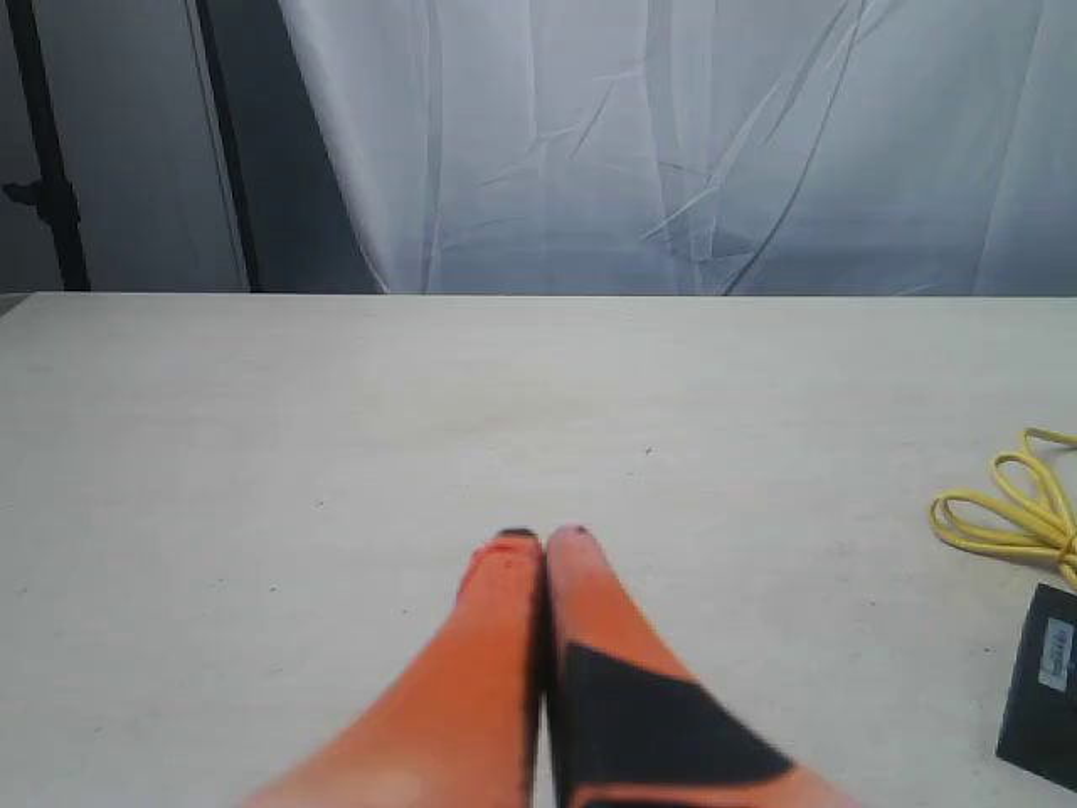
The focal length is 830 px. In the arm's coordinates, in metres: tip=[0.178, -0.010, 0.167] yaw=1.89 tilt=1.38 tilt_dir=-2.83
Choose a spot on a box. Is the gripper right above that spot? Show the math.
Box: pixel (1044, 687)
Going straight down, the gripper lands: below the picture
Error right in the picture ≈ 0.183 m
Error up in the picture ≈ 0.108 m
Picture right, in the arm's axes = (cos(yaw), sin(yaw)) = (cos(1.89), sin(1.89)) = (-0.314, 0.949)
Picture up, in the arm's axes = (-sin(yaw), cos(yaw)) = (-0.949, -0.314)
Move = error right * picture right + error up * picture up = 0.183 * (-0.314, 0.949) + 0.108 * (-0.949, -0.314) = (-0.160, 0.140) m
Goal = tip + move = (0.178, -0.010) + (-0.160, 0.140) = (0.018, 0.130) m
Distance to move = sqrt((-0.160)^2 + 0.140^2) = 0.213 m
Lined up (within 0.02 m)? 0.213 >= 0.02, so no
